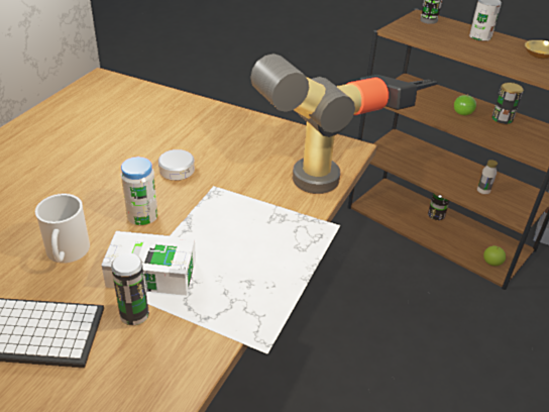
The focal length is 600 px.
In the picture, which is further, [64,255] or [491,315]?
[491,315]

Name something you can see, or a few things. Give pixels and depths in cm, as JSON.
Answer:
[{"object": "mug", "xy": [63, 233], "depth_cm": 113.1}, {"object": "can", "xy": [176, 165], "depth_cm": 139.0}]

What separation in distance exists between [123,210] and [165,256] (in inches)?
9.63

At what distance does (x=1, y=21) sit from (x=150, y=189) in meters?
0.642

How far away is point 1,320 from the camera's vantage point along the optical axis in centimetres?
103.8

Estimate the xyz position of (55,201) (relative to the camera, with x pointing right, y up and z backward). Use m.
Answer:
(-0.440, 0.009, -1.180)

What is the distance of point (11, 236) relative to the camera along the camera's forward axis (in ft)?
4.032

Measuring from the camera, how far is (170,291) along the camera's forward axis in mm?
1123

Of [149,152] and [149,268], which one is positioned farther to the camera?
[149,152]

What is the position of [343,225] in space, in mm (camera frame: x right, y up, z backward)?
(267, -76, -2388)

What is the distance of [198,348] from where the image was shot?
103.6 cm

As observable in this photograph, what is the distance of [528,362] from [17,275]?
153.4cm

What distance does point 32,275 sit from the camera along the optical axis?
114.8 cm

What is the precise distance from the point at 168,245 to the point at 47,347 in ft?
0.925

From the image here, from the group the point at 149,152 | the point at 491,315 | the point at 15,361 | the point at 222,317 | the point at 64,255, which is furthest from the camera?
the point at 491,315

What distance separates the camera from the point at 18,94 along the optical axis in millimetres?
1574

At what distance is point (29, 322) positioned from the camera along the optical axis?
103.8 centimetres

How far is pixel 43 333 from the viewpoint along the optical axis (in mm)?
1022
